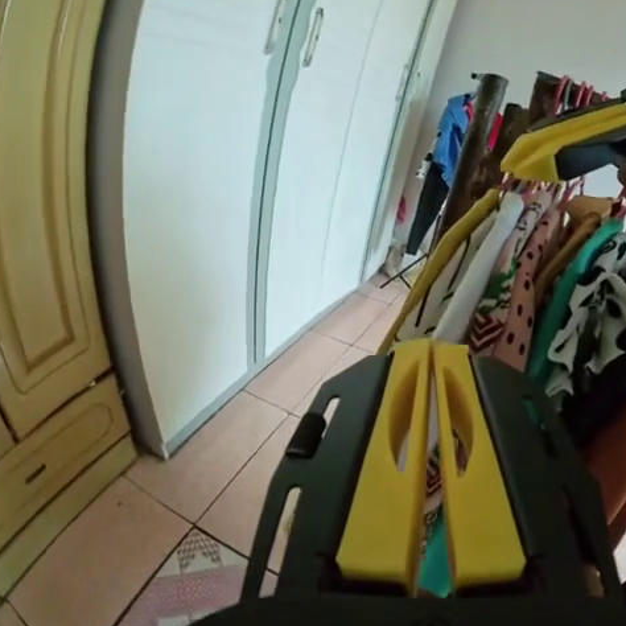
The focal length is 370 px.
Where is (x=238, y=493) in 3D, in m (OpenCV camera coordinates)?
(-0.298, 0.621, 1.245)

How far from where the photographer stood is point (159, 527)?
1.093m

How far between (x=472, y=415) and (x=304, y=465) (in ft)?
0.142

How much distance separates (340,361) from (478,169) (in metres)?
1.582

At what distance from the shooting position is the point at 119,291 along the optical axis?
0.978 m

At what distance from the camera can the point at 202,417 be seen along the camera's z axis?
1.472 metres

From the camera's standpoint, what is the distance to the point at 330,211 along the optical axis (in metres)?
1.824

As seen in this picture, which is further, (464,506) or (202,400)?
(202,400)

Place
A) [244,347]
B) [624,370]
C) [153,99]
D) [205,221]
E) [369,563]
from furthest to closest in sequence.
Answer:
[244,347] → [205,221] → [153,99] → [624,370] → [369,563]

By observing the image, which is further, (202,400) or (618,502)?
(202,400)

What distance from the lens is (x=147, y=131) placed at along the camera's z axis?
823 millimetres

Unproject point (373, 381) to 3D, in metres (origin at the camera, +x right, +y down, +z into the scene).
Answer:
(0.016, 0.019, 0.101)

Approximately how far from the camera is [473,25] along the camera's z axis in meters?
1.876

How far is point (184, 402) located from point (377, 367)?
135.3cm

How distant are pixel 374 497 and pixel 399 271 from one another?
9.604ft

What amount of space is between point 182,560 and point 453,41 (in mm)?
3002

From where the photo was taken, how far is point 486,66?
194.5cm

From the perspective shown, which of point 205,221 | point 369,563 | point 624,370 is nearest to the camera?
point 369,563

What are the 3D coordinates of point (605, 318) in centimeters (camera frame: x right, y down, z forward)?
(21.3, 0.0, 21.4)

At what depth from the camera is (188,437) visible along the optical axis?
143.1 cm

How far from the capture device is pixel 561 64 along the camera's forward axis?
1.696 m

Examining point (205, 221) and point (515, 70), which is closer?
point (205, 221)

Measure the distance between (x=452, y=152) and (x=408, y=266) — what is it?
0.976 meters
